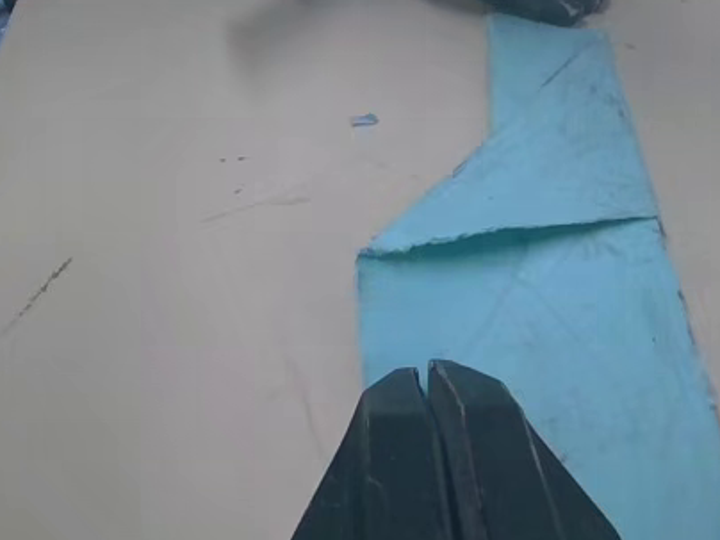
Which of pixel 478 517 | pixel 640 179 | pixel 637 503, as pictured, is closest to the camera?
pixel 478 517

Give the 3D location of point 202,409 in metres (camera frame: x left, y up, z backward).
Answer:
(0.027, -0.024, -0.117)

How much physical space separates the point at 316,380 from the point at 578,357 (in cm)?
4.2

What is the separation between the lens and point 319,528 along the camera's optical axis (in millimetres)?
66

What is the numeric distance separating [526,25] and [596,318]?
7.9cm

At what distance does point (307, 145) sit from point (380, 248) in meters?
0.039

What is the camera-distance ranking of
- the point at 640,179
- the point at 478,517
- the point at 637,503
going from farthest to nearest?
the point at 640,179 > the point at 637,503 > the point at 478,517

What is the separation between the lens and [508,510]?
0.064 m

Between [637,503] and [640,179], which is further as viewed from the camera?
[640,179]

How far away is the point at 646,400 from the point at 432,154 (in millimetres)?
65

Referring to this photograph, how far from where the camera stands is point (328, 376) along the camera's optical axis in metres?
0.113

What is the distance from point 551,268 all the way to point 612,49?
0.059 m

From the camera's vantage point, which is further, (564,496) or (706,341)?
(706,341)

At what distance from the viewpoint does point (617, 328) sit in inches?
4.08

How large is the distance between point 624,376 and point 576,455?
14mm

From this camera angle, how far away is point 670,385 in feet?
0.318

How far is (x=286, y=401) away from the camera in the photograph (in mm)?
113

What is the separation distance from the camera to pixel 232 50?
0.594 feet

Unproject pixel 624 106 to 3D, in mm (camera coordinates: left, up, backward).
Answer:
(-50, 31, -133)

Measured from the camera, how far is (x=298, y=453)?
0.107 metres

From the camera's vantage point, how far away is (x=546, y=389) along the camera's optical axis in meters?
0.102

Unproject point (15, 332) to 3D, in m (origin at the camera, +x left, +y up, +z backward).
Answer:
(0.070, -0.013, -0.141)
